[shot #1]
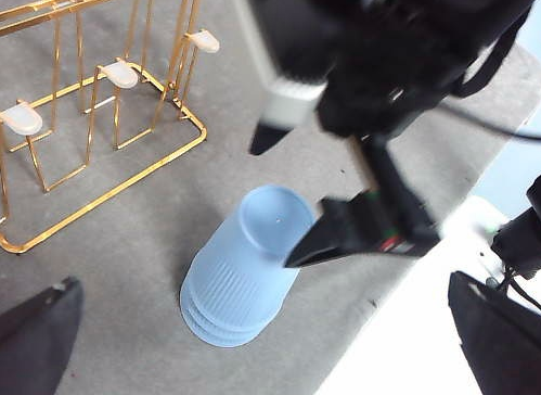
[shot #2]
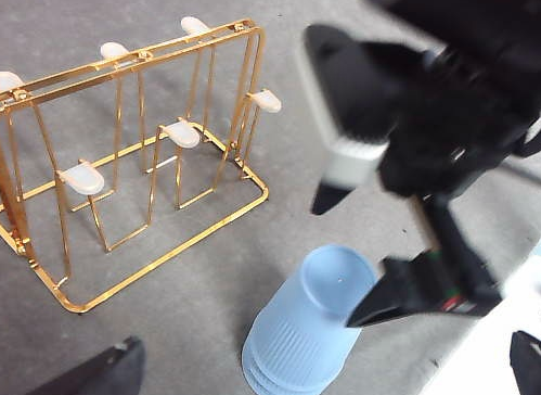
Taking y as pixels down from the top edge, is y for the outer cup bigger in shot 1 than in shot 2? no
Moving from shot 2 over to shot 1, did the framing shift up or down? down
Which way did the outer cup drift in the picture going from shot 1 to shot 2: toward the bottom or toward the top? toward the bottom
